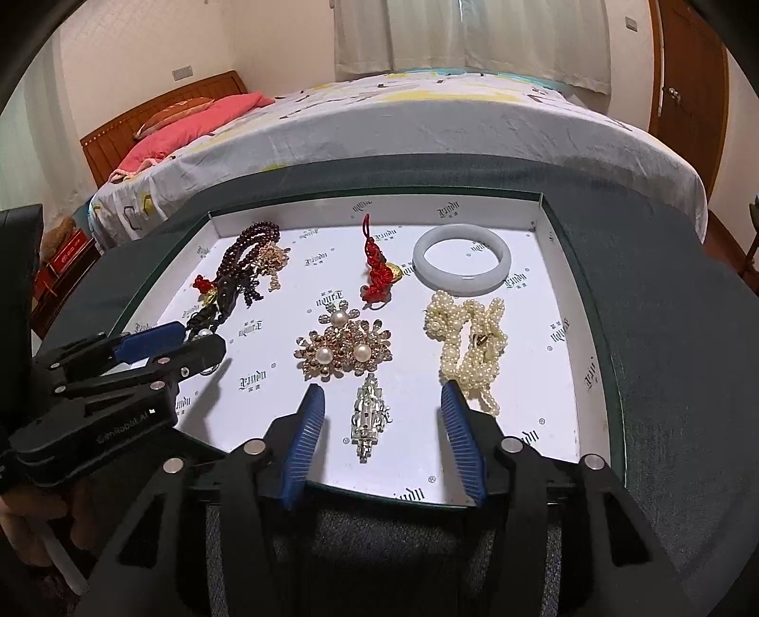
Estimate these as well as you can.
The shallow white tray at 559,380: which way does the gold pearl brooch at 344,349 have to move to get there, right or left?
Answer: Right
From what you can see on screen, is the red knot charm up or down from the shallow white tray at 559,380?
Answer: Up
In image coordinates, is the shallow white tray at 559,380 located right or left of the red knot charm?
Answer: Right
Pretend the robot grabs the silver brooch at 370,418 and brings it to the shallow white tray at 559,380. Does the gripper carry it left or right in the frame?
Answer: Right
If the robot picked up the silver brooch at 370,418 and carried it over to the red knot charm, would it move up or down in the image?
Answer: Up
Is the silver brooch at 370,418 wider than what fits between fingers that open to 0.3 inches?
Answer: Yes
